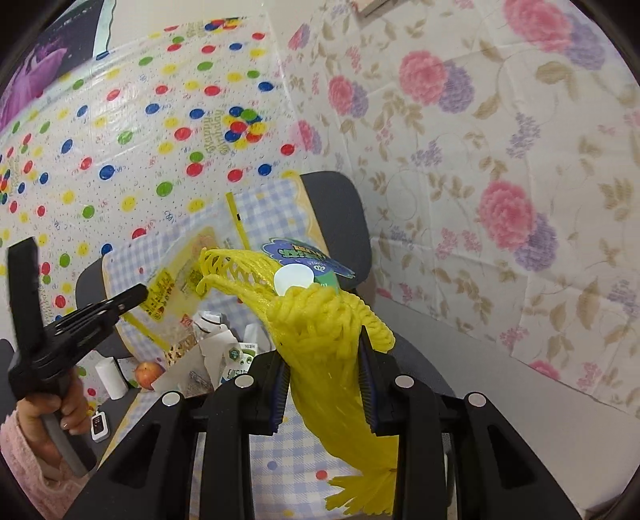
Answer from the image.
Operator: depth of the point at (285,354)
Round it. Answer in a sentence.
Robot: The estimated depth of the point at (285,354) from the camera is 4 inches.
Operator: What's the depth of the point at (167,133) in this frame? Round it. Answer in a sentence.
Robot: Along the camera's viewing axis, the point at (167,133) is 21 inches out.
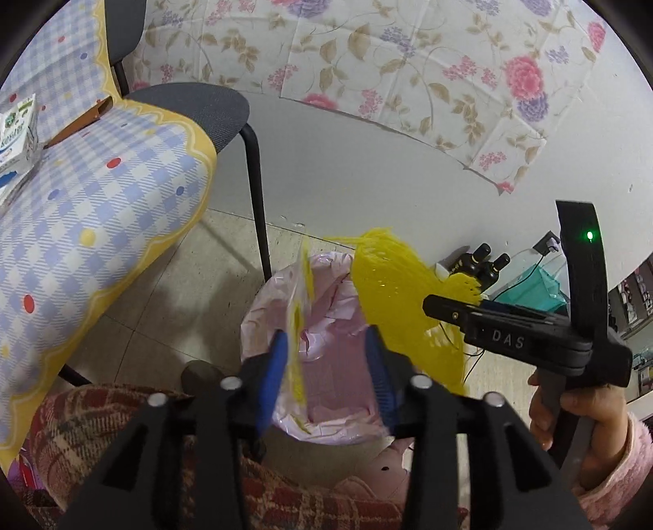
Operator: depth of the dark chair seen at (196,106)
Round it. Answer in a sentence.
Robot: The estimated depth of the dark chair seen at (196,106) from the camera is 9 inches.
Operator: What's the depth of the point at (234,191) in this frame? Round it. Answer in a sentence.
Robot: Along the camera's viewing axis, the point at (234,191) is 27 inches out.
